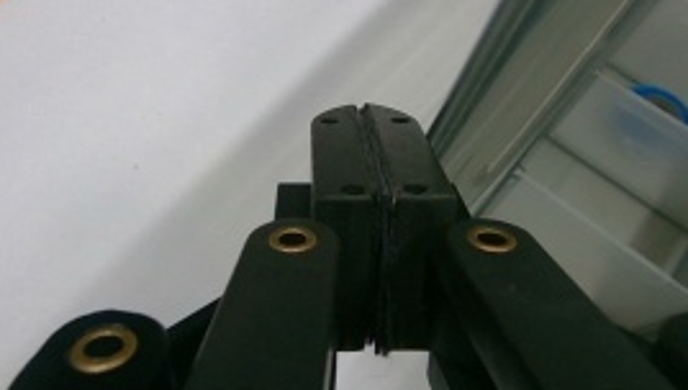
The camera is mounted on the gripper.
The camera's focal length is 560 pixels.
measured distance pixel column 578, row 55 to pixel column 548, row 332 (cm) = 14.9
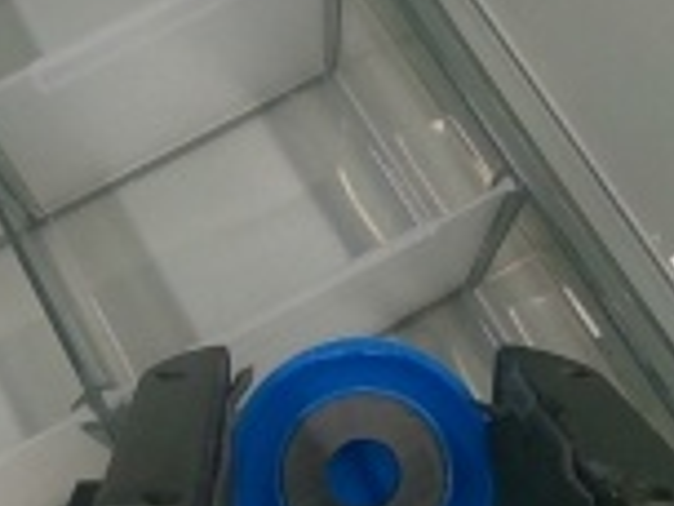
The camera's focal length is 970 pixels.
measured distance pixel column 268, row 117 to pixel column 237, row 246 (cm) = 2.5
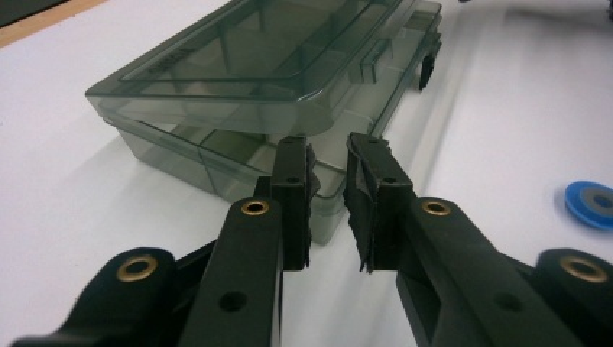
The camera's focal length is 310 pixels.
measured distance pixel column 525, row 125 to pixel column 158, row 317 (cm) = 23.0
